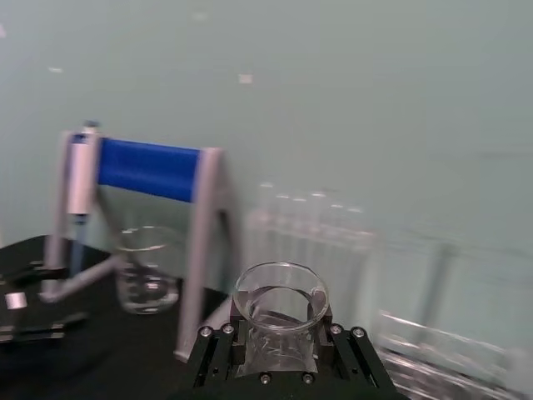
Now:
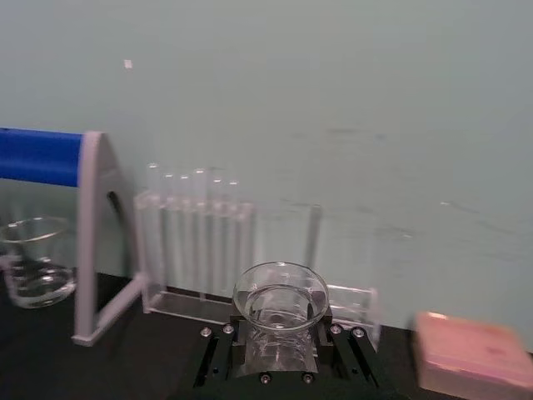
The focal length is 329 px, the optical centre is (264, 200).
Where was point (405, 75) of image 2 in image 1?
out of view
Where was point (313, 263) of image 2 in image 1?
[436, 309]
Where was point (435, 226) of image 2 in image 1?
out of view
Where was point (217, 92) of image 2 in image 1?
[340, 108]
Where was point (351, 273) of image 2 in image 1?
[487, 327]
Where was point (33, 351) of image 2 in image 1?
[139, 361]
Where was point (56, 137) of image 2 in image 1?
[174, 152]
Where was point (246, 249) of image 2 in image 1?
[356, 282]
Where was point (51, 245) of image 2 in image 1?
[158, 255]
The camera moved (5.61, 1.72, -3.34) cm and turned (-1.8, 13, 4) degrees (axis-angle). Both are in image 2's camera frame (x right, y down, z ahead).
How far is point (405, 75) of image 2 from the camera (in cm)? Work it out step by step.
Match in image 1: out of view, so can't triangulate
Depth ~ 38.2 cm
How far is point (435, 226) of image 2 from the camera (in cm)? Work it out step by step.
Match in image 1: out of view, so can't triangulate
Depth ~ 43.0 cm
